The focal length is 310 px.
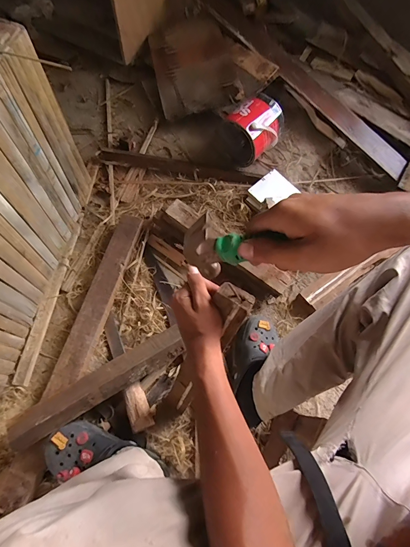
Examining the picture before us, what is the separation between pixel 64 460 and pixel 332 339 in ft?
1.84

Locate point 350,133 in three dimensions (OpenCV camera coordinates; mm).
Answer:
(476, -458, 1010)

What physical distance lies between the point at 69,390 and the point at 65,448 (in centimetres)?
10.5

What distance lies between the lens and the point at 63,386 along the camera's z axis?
667mm

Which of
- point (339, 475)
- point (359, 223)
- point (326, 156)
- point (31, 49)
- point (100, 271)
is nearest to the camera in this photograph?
point (359, 223)

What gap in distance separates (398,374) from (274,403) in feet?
0.81

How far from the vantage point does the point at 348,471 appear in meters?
0.37

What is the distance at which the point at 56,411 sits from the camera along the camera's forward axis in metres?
0.60

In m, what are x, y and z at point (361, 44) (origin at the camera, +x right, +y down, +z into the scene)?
(0.570, -0.832, 1.126)

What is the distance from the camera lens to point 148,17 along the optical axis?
3.735 ft

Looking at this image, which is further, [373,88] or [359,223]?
[373,88]

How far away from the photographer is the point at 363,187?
1.02m

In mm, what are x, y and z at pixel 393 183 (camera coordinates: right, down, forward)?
(597, -283, 978)

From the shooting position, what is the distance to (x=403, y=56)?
1.07 meters

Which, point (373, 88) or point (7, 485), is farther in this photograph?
point (373, 88)

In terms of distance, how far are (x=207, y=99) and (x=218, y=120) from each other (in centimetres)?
12.0

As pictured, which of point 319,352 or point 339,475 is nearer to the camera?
point 339,475

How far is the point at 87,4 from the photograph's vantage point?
4.138ft

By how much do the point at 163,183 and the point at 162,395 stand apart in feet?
2.00

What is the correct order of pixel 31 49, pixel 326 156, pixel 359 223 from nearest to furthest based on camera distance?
pixel 359 223 → pixel 31 49 → pixel 326 156

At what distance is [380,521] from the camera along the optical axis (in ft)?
1.12

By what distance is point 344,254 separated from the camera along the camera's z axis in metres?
0.24

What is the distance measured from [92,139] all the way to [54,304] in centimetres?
58.1
